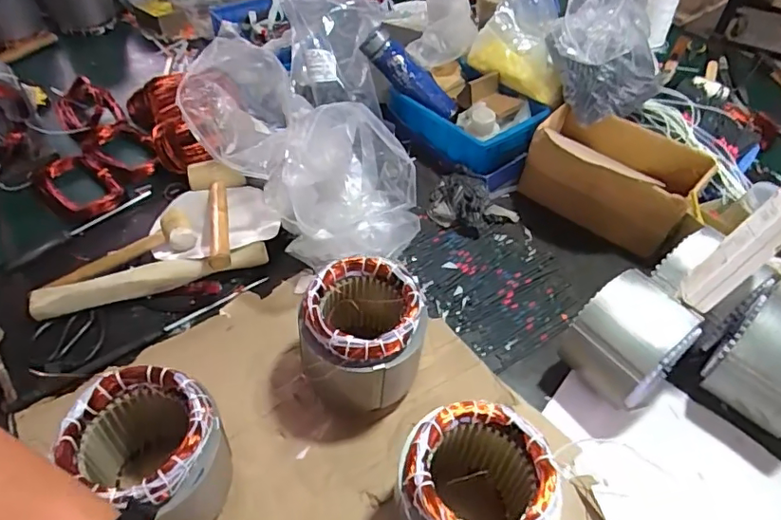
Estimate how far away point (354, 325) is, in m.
0.616
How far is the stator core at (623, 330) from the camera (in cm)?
72.4
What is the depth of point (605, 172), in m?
0.874
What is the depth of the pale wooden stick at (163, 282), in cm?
80.9
